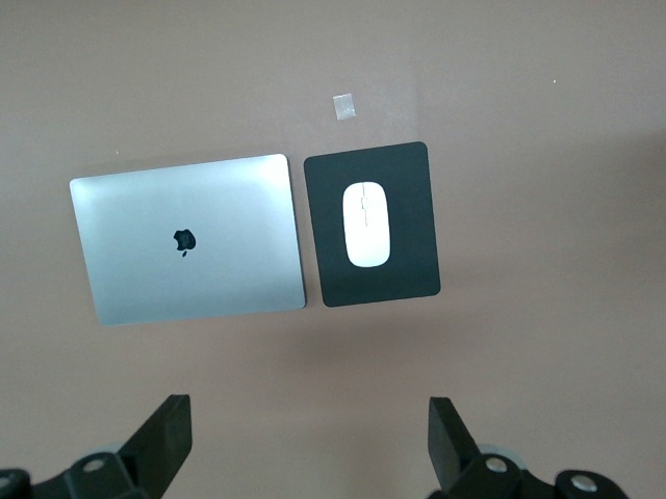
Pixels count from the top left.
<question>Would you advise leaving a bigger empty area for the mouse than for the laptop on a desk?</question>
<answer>no</answer>
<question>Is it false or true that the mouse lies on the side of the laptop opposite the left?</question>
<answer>true</answer>
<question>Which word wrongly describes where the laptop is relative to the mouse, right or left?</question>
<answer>right</answer>
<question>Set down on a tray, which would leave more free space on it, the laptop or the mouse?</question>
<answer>the mouse</answer>
